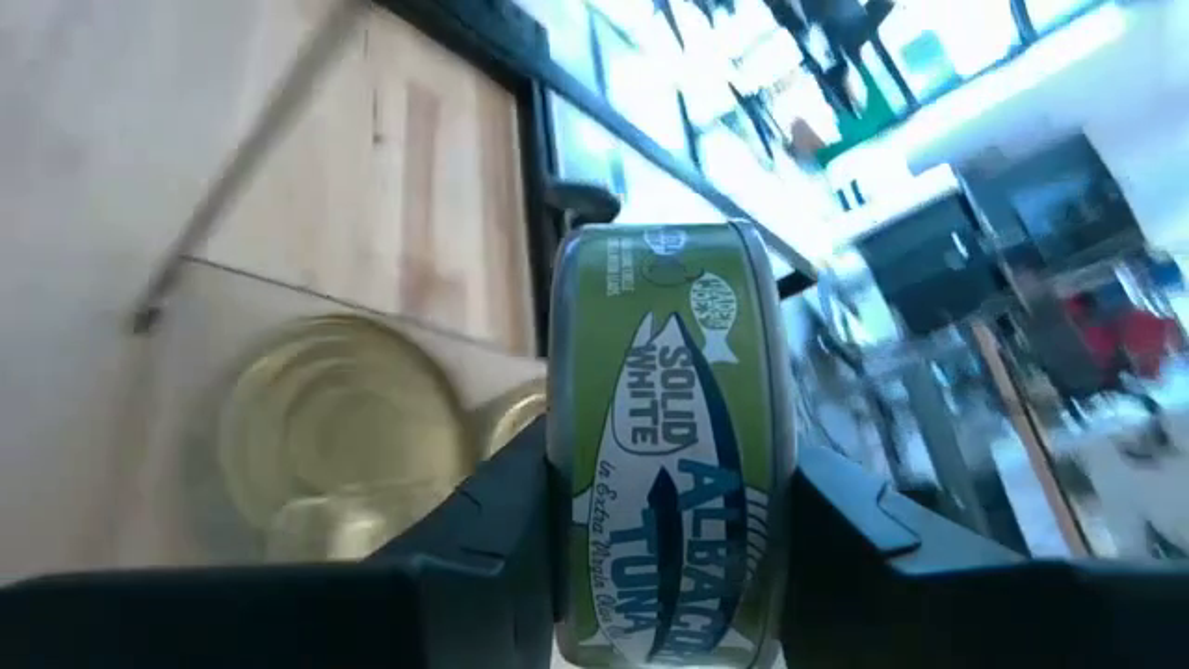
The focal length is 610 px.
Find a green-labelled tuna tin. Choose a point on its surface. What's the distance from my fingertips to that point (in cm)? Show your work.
Where the fingertips would meet: pixel (666, 439), depth ≈ 10.9 cm
Green-labelled tuna tin: pixel (673, 446), depth ≈ 8.0 cm
Forward = object depth - fingertip depth = 8.0 - 10.9 = -2.9 cm
Right of the fingertips ≈ -0.2 cm
Down from the fingertips ≈ -0.4 cm
Straight-line distance = sqrt(forward^2 + right^2 + down^2) = sqrt((-2.9)^2 + (-0.2)^2 + (-0.4)^2) = 2.9 cm
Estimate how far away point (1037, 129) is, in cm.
321.4
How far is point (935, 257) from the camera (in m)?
3.359
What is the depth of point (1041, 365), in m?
2.870
